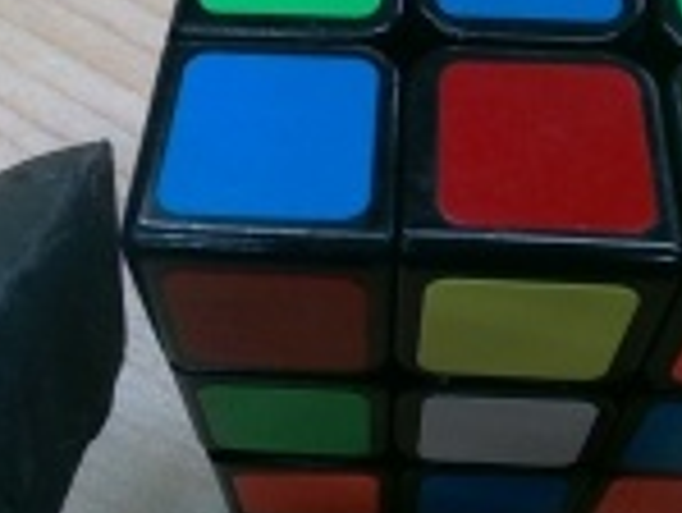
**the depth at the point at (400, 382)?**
7.3cm

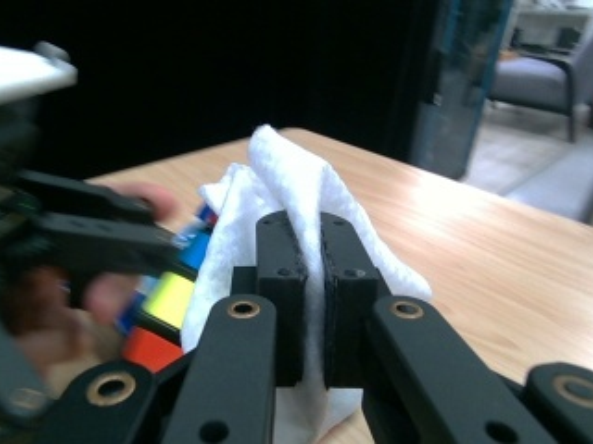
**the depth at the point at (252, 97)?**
142.6cm

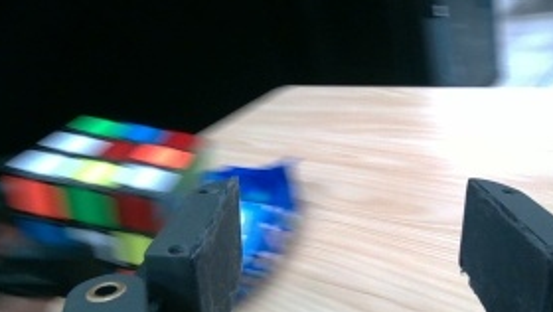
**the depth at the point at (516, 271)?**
7.4cm

